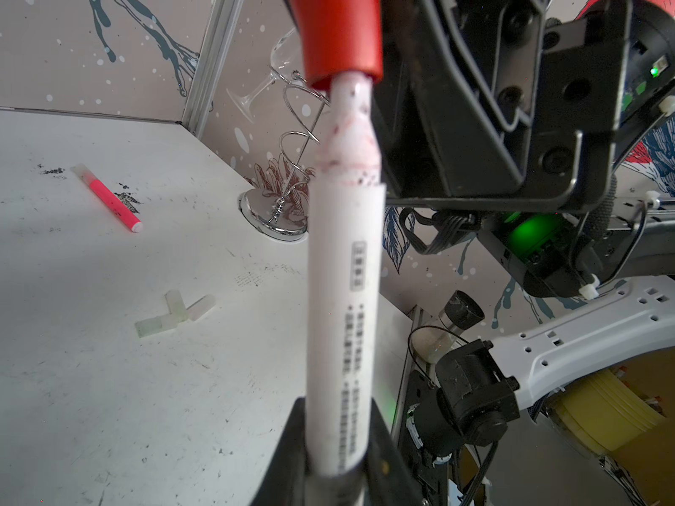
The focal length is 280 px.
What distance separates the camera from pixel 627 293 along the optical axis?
1.019 ft

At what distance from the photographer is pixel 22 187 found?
1.107ft

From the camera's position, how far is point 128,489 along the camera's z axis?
21.4cm

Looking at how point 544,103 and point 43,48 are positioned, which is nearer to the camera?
point 544,103

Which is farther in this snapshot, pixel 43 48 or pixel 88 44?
pixel 88 44

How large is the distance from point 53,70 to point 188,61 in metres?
0.258

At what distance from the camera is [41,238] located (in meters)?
0.308

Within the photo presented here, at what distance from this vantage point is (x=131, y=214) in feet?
1.250

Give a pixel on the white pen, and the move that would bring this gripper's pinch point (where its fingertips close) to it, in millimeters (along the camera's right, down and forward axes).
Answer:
(345, 284), offset (4, -43, -41)

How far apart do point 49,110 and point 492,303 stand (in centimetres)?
91.9

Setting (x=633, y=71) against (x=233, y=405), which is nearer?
(x=633, y=71)

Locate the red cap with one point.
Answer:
(342, 40)

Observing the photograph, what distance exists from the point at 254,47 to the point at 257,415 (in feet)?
2.271

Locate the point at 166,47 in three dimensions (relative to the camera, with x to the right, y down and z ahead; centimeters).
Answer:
(-36.5, -40.9, 58.9)

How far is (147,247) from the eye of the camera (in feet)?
1.240

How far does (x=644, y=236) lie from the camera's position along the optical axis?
20.2 cm

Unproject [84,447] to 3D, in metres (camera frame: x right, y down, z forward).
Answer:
(-0.192, 0.138, 0.216)

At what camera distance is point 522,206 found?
0.093 m

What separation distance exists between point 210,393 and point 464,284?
1.755 feet
